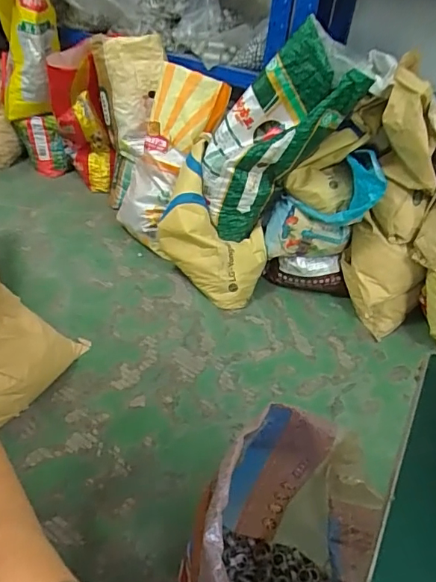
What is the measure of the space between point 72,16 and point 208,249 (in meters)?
1.43

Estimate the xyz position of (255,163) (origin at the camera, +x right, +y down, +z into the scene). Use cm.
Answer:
(11.1, -37.5, 139.2)

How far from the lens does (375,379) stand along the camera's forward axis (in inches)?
53.18

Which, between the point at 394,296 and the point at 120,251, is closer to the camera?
the point at 394,296

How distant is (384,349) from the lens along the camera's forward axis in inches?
56.49

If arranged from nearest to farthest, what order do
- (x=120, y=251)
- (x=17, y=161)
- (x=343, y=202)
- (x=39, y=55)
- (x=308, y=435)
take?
(x=308, y=435) < (x=343, y=202) < (x=120, y=251) < (x=39, y=55) < (x=17, y=161)

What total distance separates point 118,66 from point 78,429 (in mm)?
1263

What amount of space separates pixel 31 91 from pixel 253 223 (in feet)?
4.34

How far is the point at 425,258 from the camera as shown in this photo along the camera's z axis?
137.3cm

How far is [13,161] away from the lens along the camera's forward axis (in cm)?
221.8

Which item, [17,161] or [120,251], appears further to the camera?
[17,161]

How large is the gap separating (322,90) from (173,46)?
0.72 meters

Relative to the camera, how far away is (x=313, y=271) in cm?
156.5

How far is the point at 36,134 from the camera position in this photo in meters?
2.11

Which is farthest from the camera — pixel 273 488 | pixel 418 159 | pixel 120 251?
pixel 120 251

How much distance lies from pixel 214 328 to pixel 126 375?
1.033ft

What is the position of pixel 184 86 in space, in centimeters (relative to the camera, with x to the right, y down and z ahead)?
(-10.3, -61.8, 142.4)

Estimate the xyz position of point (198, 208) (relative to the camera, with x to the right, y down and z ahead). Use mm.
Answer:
(-63, -263, 1512)

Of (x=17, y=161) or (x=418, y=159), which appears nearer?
(x=418, y=159)

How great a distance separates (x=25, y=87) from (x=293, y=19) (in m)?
1.29

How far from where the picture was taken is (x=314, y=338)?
147.1 cm

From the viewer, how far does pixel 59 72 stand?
1.88 metres

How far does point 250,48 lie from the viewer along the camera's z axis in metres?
1.59
